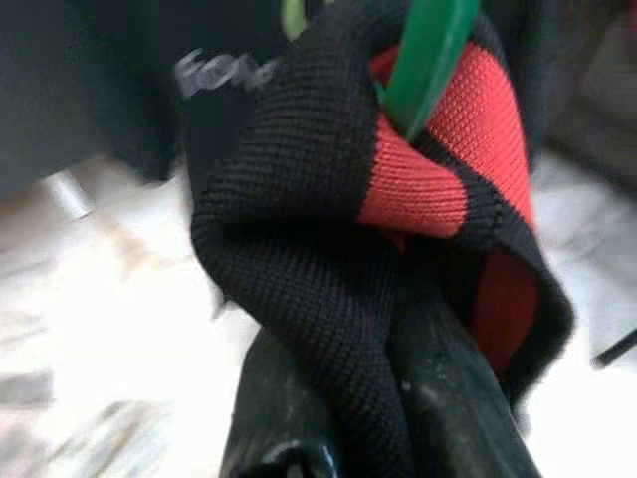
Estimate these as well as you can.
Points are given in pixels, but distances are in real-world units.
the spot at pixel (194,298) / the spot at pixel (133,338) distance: 5.1 inches
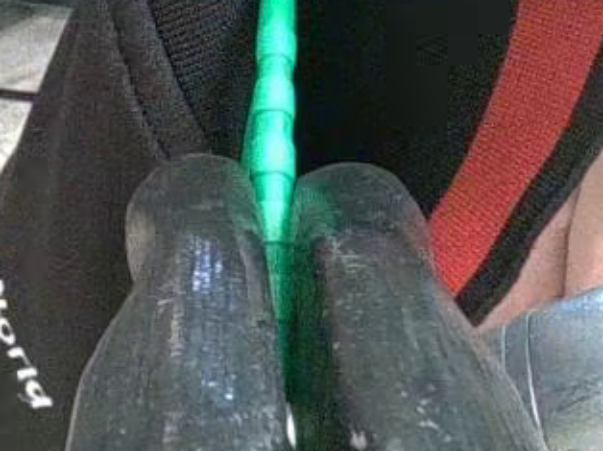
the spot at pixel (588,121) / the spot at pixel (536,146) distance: 0.3 inches
